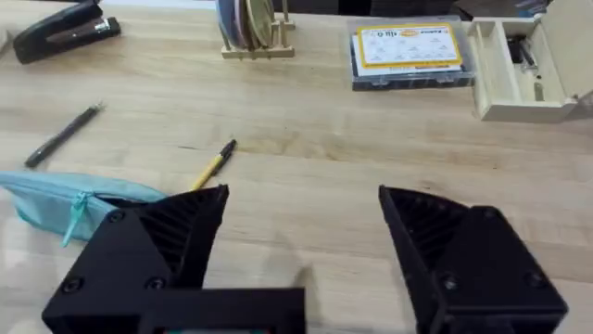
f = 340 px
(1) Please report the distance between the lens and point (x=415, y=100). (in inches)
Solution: 21.6 inches.
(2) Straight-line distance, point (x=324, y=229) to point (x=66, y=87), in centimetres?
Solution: ~52.1 centimetres
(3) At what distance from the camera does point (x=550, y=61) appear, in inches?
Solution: Point (x=550, y=61) sits about 20.5 inches away.
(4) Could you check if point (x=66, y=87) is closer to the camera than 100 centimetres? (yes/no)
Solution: yes
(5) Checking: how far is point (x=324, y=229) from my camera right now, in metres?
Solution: 0.460 metres, roughly.
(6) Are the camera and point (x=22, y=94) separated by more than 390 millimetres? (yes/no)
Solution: yes
